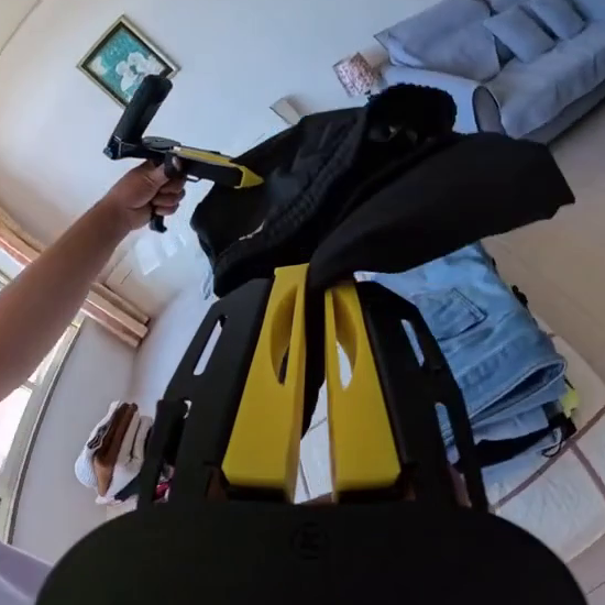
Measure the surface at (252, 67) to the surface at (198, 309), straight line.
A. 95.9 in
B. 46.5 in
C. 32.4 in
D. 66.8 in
D
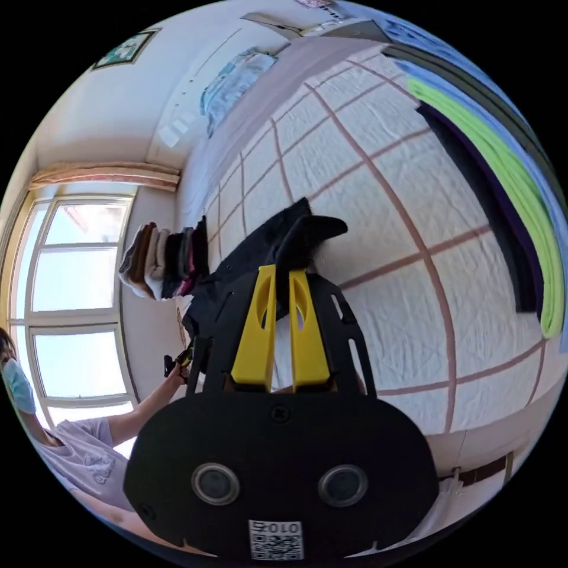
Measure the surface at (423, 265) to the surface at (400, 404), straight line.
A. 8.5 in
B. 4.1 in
A
